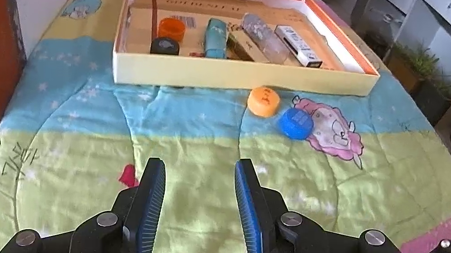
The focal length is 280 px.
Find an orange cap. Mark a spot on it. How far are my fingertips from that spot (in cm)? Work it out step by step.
Where the fingertips would meet: at (201, 166), depth: about 13.1 cm
Orange cap: at (263, 101), depth: about 24.5 cm
Ahead = object depth - fingertip depth = 24.5 - 13.1 = 11.4 cm
Right of the fingertips: about 5.5 cm
Down from the fingertips: about -2.8 cm
Total distance = sqrt(ahead^2 + right^2 + down^2) = sqrt(11.4^2 + 5.5^2 + (-2.8)^2) = 13.0 cm
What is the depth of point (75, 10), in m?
0.32
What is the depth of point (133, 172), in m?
0.18
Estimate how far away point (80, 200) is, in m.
0.16
